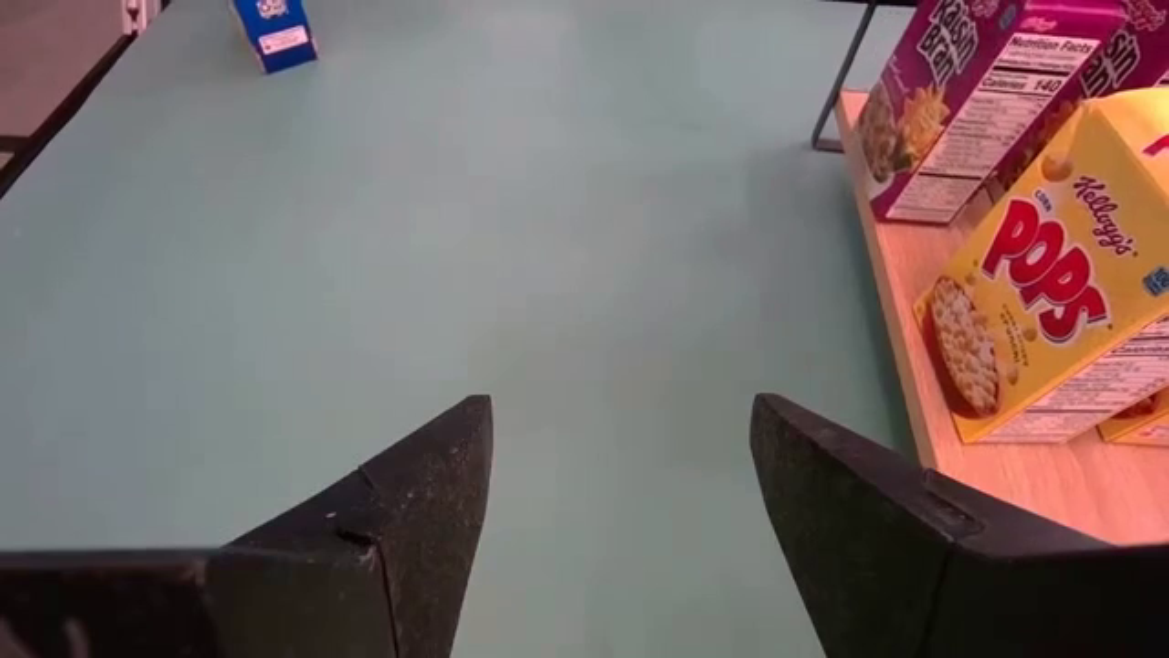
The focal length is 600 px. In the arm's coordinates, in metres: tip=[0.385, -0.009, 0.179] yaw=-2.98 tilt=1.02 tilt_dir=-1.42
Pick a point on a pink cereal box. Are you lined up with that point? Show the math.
Pink cereal box: at (1126, 64)
Spot straight below the gripper: (596, 627)
Gap right in the picture ≈ 0.226 m
Gap up in the picture ≈ 0.194 m
Picture right, in the arm's axes = (cos(yaw), sin(yaw)) = (cos(-2.98), sin(-2.98)) = (-0.987, -0.161)
Picture up, in the arm's axes = (-sin(yaw), cos(yaw)) = (0.161, -0.987)
Move = gap right · picture right + gap up · picture up = 0.226 · (-0.987, -0.161) + 0.194 · (0.161, -0.987) = (-0.192, -0.228) m
New position = tip + move = (0.385, -0.009) + (-0.192, -0.228) = (0.193, -0.237) m
Length of the move = √((-0.192)² + (-0.228)²) = 0.298 m
Lined up (within 0.02 m)? 0.298 ≥ 0.02, so no
